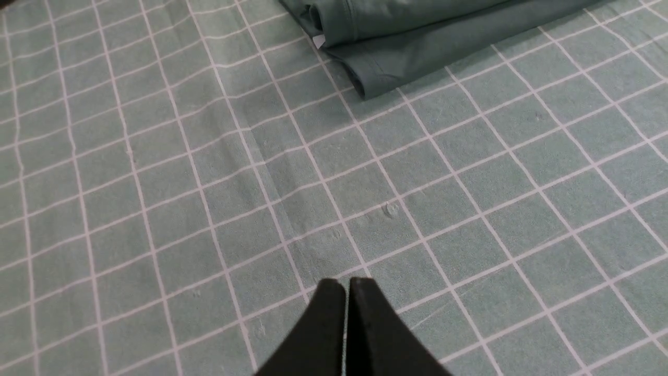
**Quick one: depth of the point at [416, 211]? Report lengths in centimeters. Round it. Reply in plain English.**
Close to 35 cm.

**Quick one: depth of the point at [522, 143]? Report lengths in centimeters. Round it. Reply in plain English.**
Close to 37 cm.

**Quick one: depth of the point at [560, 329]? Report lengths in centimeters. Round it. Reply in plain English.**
Close to 30 cm.

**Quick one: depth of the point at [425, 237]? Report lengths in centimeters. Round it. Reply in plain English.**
Close to 34 cm.

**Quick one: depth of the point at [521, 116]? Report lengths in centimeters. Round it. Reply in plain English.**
Close to 38 cm.

